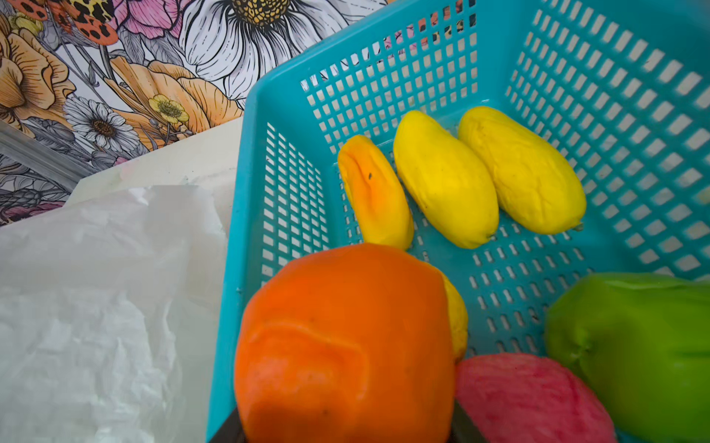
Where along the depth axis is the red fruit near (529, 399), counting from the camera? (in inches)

4.6 inches from the camera.

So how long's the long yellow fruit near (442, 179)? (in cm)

I'd put the long yellow fruit near (442, 179) at 11.4 centimeters.

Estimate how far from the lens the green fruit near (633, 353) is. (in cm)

It's roughly 10.6 centimeters from the lens.

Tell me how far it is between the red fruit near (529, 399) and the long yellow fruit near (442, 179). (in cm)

roughly 12.8 centimeters

